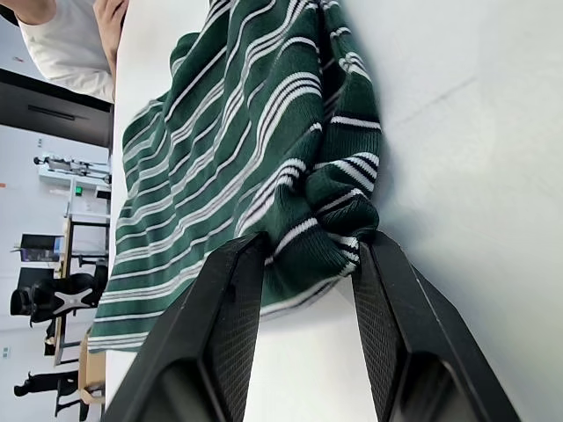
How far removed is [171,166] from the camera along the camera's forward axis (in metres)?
0.23

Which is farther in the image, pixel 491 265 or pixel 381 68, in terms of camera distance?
pixel 381 68

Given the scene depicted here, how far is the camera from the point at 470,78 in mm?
79

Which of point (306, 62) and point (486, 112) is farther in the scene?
point (306, 62)

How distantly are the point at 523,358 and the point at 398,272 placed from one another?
3.9cm

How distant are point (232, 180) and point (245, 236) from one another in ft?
0.26

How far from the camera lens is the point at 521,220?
69 millimetres

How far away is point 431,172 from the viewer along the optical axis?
0.278 feet

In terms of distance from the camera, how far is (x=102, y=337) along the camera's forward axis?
0.796 feet

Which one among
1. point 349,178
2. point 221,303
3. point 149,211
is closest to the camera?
point 221,303

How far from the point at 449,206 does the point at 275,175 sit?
0.186ft

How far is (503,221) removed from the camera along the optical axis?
71 mm

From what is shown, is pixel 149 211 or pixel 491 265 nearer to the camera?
pixel 491 265

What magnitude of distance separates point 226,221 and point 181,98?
0.415ft

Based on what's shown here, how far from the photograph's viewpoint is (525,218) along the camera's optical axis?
0.07m

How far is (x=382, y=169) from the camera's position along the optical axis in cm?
9.5

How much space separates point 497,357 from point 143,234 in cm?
27.1

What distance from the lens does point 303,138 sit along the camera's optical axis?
0.10 meters

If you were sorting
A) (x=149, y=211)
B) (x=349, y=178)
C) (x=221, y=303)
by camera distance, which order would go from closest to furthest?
(x=221, y=303), (x=349, y=178), (x=149, y=211)

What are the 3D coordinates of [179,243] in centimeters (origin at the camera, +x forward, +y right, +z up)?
(20.5, -8.5, -1.3)

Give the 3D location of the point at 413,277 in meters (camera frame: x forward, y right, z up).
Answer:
(0.065, 0.030, -0.012)

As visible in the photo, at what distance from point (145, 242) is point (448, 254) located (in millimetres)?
252

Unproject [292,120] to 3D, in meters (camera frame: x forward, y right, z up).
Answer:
(0.109, 0.001, 0.044)
